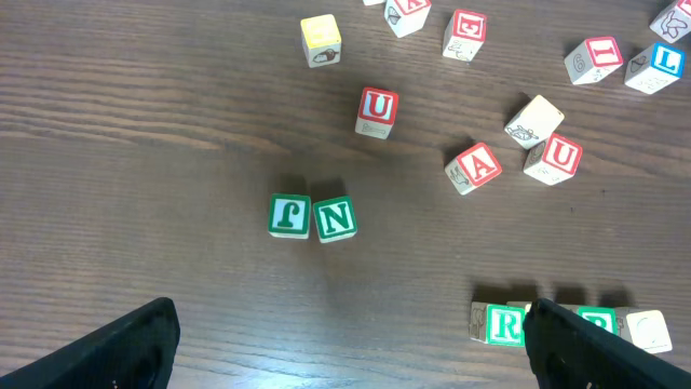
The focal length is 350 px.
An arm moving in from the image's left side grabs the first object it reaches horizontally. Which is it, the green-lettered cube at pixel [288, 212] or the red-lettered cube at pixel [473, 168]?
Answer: the green-lettered cube
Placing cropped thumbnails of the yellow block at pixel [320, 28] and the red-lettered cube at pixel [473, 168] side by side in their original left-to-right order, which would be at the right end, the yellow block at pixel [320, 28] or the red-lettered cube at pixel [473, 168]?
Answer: the red-lettered cube
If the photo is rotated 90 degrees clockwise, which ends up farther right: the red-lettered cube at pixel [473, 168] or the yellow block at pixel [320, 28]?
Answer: the yellow block
